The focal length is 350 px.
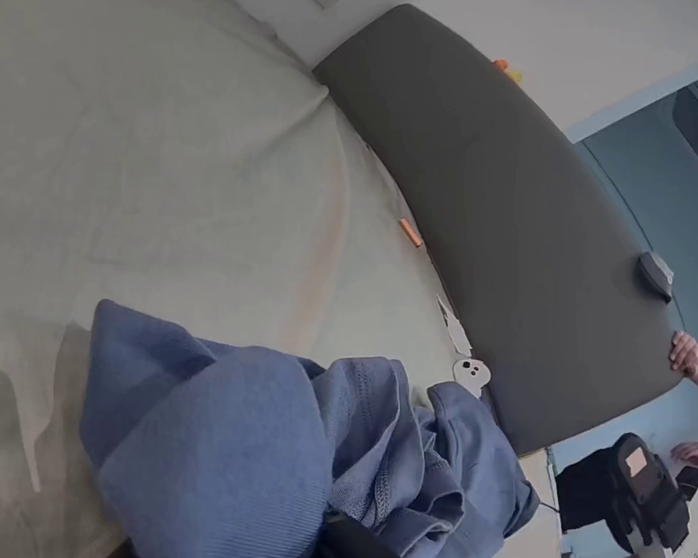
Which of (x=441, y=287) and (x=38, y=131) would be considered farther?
(x=441, y=287)

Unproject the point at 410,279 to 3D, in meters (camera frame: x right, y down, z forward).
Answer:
(0.100, 0.000, 0.572)

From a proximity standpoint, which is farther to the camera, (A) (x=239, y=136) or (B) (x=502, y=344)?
(B) (x=502, y=344)

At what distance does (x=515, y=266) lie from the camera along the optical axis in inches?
30.62

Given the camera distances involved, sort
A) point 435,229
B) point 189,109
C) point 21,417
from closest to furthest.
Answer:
point 21,417
point 189,109
point 435,229

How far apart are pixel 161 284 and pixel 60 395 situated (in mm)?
70

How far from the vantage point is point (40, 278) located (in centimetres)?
8.9

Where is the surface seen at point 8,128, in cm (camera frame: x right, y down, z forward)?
(-14.5, -8.1, 9.7)

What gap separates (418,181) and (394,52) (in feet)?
1.789

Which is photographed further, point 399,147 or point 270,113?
point 399,147

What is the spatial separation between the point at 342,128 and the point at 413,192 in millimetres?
255

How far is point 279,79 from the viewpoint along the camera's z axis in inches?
23.14

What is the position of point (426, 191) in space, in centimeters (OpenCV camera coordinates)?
(21.5, -23.9, 93.5)

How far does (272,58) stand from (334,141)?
263 mm

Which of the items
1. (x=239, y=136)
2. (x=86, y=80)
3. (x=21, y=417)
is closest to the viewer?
(x=21, y=417)

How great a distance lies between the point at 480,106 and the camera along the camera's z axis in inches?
35.14

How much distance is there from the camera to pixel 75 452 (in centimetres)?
7.2

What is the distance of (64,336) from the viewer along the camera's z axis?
8.8 centimetres

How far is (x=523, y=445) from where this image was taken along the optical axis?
674mm

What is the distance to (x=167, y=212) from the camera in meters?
0.165

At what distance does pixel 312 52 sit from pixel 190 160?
1319mm

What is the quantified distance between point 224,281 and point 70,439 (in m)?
0.116

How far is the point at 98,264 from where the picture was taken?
0.114 metres
